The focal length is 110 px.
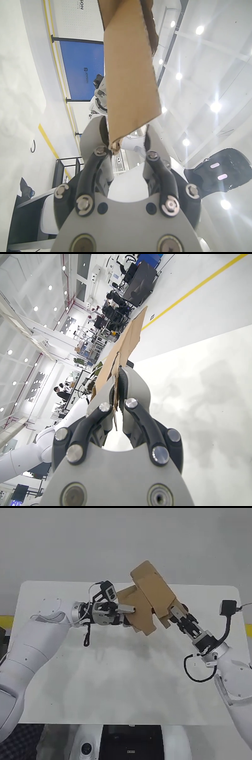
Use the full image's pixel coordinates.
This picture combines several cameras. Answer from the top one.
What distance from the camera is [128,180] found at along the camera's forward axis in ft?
1.556

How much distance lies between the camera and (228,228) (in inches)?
113.78

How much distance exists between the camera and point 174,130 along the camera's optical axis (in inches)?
180.99

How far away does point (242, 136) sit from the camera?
274.6cm

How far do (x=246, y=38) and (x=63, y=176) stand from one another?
4.896 metres

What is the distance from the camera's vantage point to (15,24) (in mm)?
316

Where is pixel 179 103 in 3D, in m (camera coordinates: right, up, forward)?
(2.055, 0.867, 4.277)

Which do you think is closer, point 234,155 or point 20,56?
point 20,56

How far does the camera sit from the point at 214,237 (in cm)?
320.9

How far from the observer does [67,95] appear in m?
3.139

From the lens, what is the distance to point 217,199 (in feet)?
10.679

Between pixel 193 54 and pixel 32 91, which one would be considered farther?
pixel 193 54

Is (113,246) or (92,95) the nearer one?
(113,246)

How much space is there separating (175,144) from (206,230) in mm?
3106

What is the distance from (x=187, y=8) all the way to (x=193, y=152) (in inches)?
185.23

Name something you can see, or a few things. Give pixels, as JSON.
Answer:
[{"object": "carton", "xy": [130, 72]}]

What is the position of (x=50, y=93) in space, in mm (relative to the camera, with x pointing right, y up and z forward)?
(-1459, 620, 2197)

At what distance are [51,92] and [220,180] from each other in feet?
9.074
